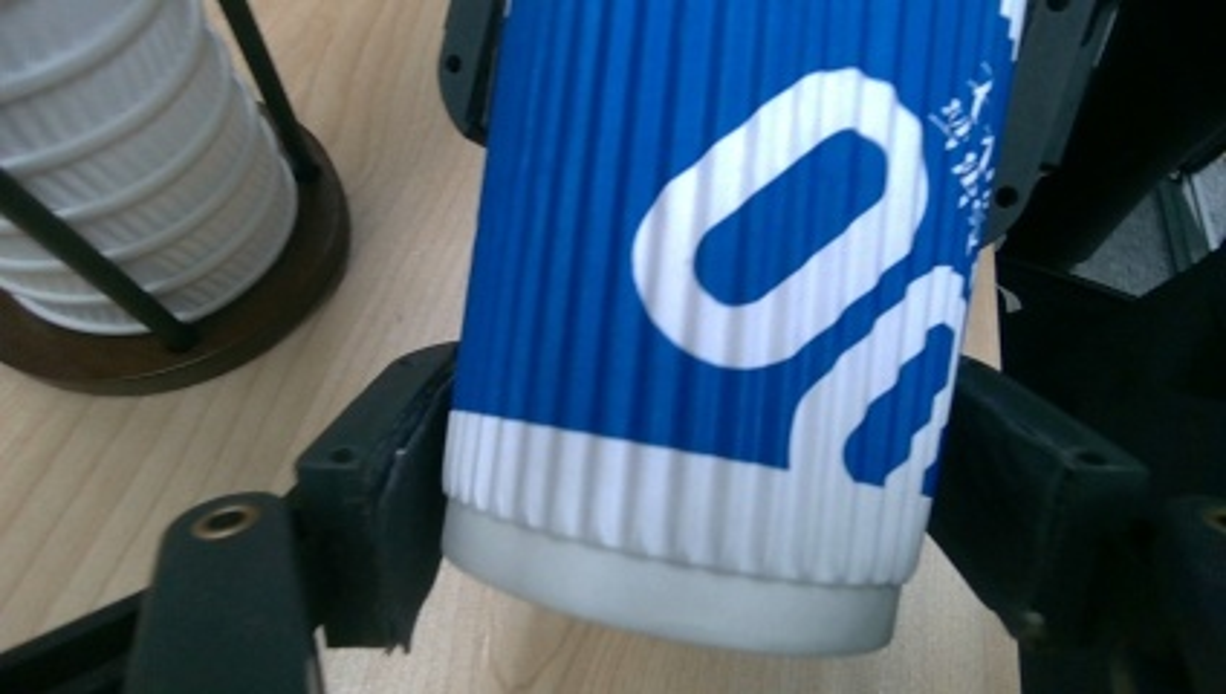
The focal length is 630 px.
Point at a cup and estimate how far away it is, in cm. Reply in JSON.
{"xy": [741, 163], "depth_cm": 5.8}
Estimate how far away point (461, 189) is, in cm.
21.7
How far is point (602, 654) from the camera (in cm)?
15.5
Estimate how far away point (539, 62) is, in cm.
6.3
